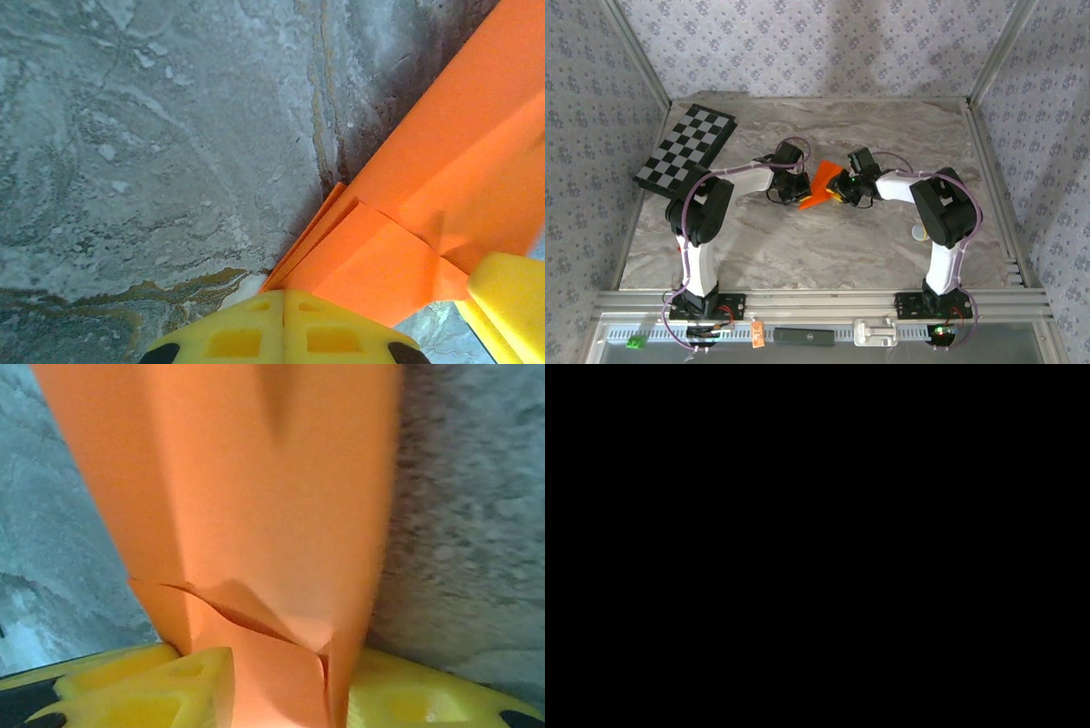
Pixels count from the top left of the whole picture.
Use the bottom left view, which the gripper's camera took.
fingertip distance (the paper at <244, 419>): 5 centimetres.
